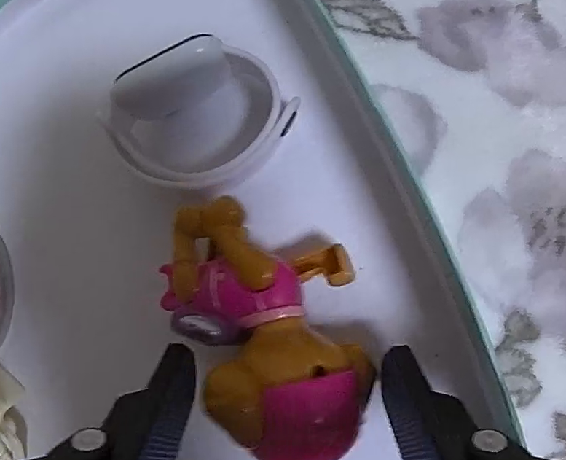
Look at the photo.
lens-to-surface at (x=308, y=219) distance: 146 mm
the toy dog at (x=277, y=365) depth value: 101 mm
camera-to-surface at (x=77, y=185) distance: 170 mm
